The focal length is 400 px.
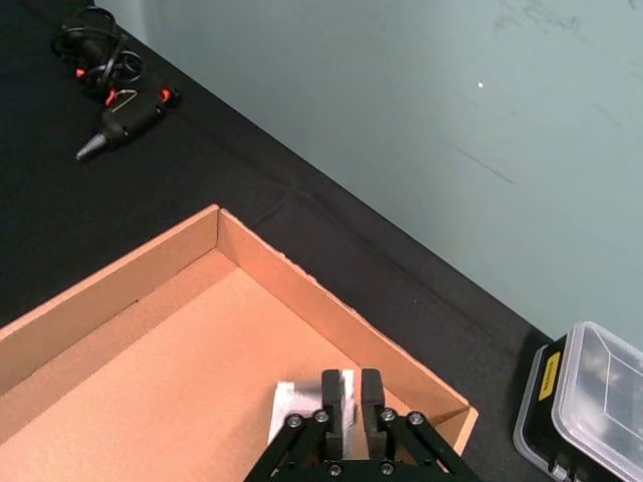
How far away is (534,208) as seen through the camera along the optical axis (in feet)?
1.754

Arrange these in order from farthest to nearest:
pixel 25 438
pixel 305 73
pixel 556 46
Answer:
pixel 305 73 > pixel 556 46 > pixel 25 438

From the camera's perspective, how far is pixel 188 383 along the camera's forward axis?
22.0cm

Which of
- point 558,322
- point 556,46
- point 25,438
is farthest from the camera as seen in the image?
point 558,322

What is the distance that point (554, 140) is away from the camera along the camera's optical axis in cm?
47.8

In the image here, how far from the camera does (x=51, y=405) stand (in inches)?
7.74

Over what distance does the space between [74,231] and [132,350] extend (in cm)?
10.0

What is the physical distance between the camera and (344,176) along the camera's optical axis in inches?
28.47

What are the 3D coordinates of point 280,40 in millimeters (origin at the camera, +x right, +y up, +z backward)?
(-67, 337, -658)

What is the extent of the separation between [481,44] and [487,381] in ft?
1.313

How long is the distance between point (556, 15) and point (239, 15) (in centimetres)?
50.0

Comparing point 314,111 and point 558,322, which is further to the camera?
point 314,111

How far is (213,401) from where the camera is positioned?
0.714ft

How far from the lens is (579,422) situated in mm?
215

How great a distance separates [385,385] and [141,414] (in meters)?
0.141

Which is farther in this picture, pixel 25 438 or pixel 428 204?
pixel 428 204

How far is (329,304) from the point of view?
0.241 metres

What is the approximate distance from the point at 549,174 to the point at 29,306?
549 mm

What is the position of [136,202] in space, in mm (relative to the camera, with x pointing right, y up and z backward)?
(-138, 30, -294)

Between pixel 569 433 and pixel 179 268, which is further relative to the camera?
pixel 179 268

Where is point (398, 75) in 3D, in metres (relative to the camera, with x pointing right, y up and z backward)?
(0.110, 0.237, -0.561)

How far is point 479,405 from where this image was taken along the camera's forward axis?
0.260 m

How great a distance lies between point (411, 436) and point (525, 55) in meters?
0.477
